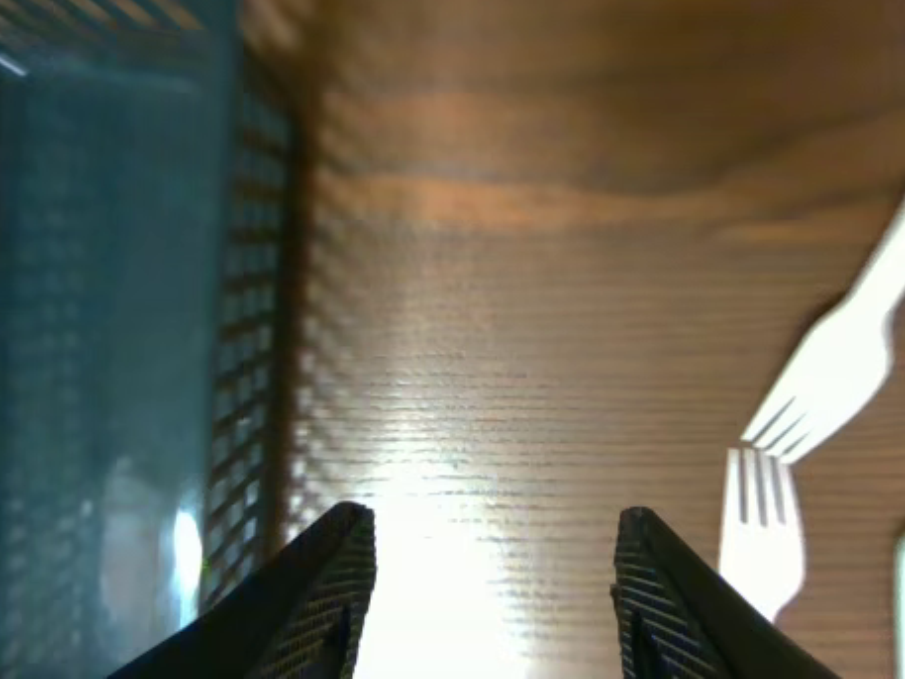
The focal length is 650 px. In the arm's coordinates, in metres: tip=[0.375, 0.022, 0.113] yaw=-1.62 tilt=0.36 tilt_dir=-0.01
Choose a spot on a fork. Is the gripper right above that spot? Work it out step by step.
Fork: pixel (763, 537)
Spot straight below the gripper: (498, 396)
Offset right in the picture: about 0.092 m
Offset up in the picture: about -0.049 m
Picture right, in the arm's axes = (cos(yaw), sin(yaw)) = (cos(-1.62), sin(-1.62)) = (-0.049, -0.999)
Picture up, in the arm's axes = (-sin(yaw), cos(yaw)) = (0.999, -0.049)
Move = offset right * picture right + offset up * picture up = 0.092 * (-0.049, -0.999) + (-0.049) * (0.999, -0.049) = (-0.053, -0.090) m
Target = tip + move = (0.375, 0.022) + (-0.053, -0.090) = (0.322, -0.068) m
Length of the move = sqrt((-0.053)^2 + (-0.090)^2) = 0.104 m
Lined up (within 0.02 m)? 0.104 >= 0.02, so no
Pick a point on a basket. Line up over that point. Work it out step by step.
Basket: pixel (82, 143)
Spot straight below the gripper: (498, 396)
Offset right in the picture: about -0.139 m
Offset up in the picture: about 0.084 m
Picture right, in the arm's axes = (cos(yaw), sin(yaw)) = (cos(-1.62), sin(-1.62)) = (-0.049, -0.999)
Picture up, in the arm's axes = (-sin(yaw), cos(yaw)) = (0.999, -0.049)
Move = offset right * picture right + offset up * picture up = -0.139 * (-0.049, -0.999) + 0.084 * (0.999, -0.049) = (0.091, 0.135) m
Target = tip + move = (0.375, 0.022) + (0.091, 0.135) = (0.466, 0.157) m
Length of the move = sqrt(0.091^2 + 0.135^2) = 0.163 m
Lined up before the move (within 0.02 m)? 0.163 >= 0.02, so no
